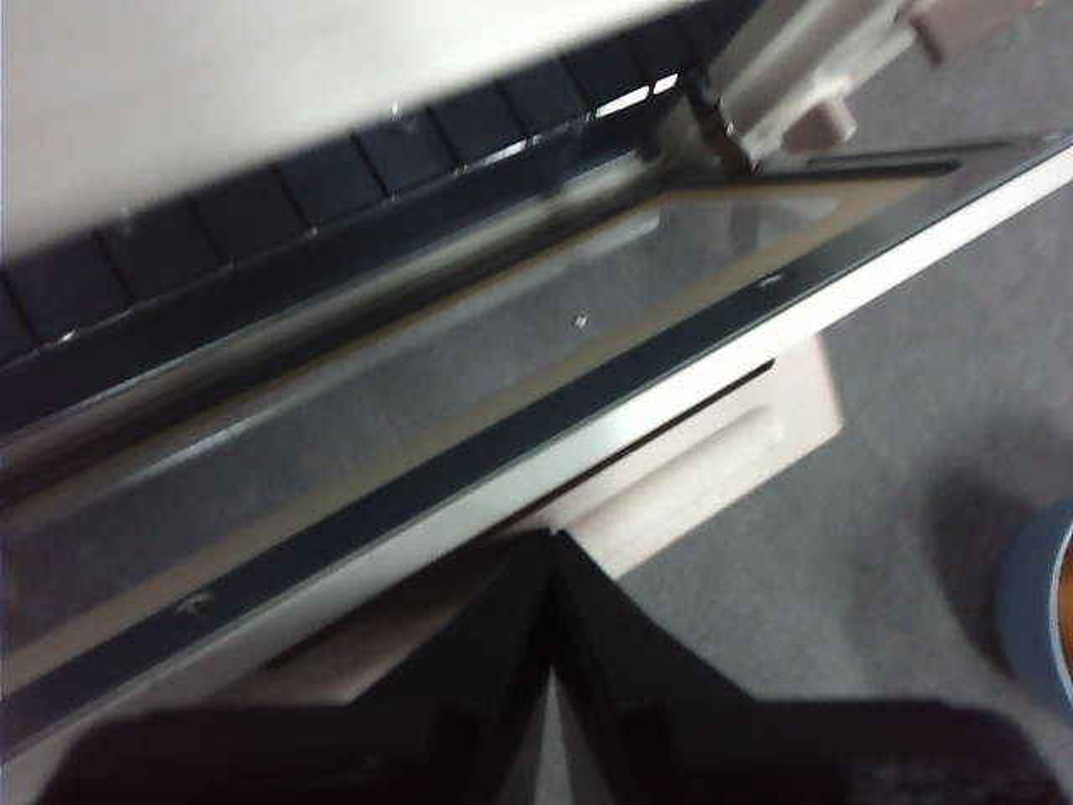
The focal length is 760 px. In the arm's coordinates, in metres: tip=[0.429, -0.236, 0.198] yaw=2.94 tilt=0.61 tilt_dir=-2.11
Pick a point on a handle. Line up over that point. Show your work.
Handle: at (703, 468)
Spot straight below the gripper: (449, 578)
Error right in the picture ~ 0.037 m
Error up in the picture ~ 0.023 m
Picture right, in the arm's axes = (cos(yaw), sin(yaw)) = (cos(2.94), sin(2.94)) = (-0.980, 0.200)
Picture up, in the arm's axes = (-sin(yaw), cos(yaw)) = (-0.200, -0.980)
Move = error right * picture right + error up * picture up = 0.037 * (-0.980, 0.200) + 0.023 * (-0.200, -0.980) = (-0.041, -0.015) m
Goal = tip + move = (0.429, -0.236) + (-0.041, -0.015) = (0.388, -0.251) m
Length of the move = sqrt((-0.041)**2 + (-0.015)**2) = 0.044 m
Already lined up (within 0.02 m)? 0.044 >= 0.02, so no
